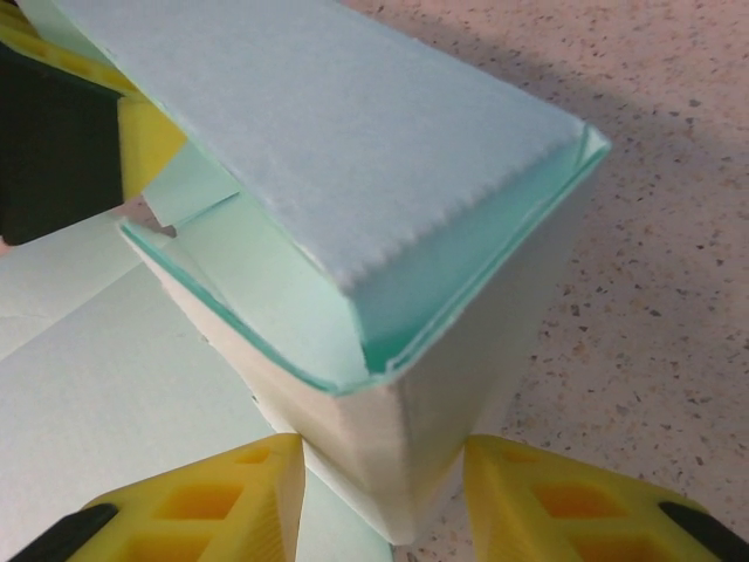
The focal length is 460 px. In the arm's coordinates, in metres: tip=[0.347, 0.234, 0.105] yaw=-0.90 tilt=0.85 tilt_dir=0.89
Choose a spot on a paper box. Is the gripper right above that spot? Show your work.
Paper box: pixel (372, 201)
Going straight down, the gripper lands at: (383, 455)
Offset right in the picture ≈ 0.011 m (measured parallel to the ground, though from here the point appears left of the landing spot)
Offset up in the picture ≈ 0.031 m
Picture right, in the arm's axes = (cos(yaw), sin(yaw)) = (cos(-0.90), sin(-0.90)) = (0.622, -0.783)
Picture up, in the arm's axes = (-sin(yaw), cos(yaw)) = (0.783, 0.622)
Move = offset right × picture right + offset up × picture up = 0.011 × (0.622, -0.783) + 0.031 × (0.783, 0.622) = (0.031, 0.011) m
Target = tip + move = (0.347, 0.234) + (0.031, 0.011) = (0.378, 0.245) m
Length of the move = √(0.031² + 0.011²) = 0.033 m
Lined up (within 0.02 m)? 0.033 ≥ 0.02, so no
